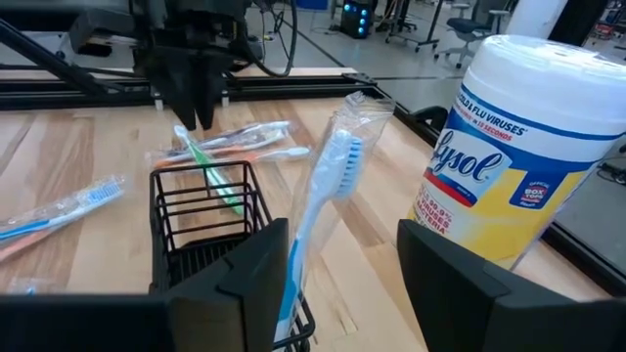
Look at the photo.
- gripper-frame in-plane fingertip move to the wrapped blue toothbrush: Left by 0.4 cm / up by 0.6 cm.
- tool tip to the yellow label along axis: 10.3 cm.
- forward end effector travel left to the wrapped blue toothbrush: 3.1 cm.
